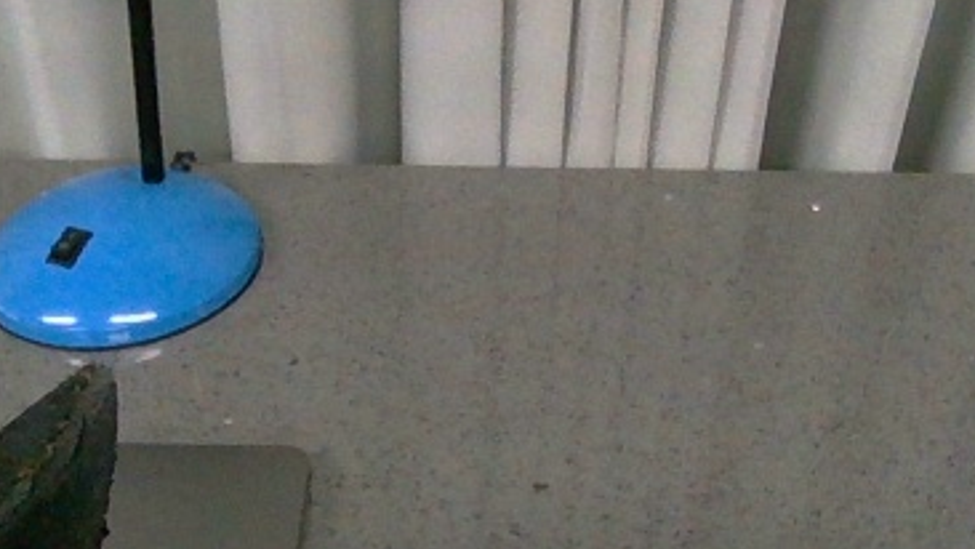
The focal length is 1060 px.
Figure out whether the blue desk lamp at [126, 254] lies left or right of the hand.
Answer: From what I can see, left.
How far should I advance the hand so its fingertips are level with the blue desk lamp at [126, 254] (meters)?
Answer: Something like 0.344 m.
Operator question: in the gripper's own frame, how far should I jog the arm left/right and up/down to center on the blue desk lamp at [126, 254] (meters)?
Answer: It's 0.169 m to the left and 0.226 m down.
